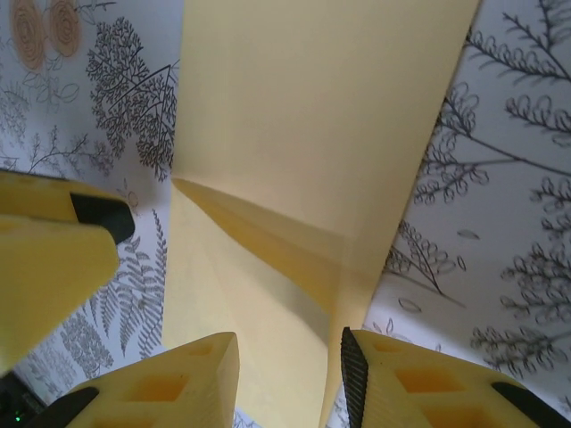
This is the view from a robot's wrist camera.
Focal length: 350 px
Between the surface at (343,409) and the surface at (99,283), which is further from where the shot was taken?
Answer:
the surface at (343,409)
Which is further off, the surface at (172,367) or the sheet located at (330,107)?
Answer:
the sheet located at (330,107)
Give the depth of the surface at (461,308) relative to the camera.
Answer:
about 0.093 meters
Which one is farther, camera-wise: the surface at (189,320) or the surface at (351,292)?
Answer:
the surface at (189,320)
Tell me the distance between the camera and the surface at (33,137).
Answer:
about 0.215 meters
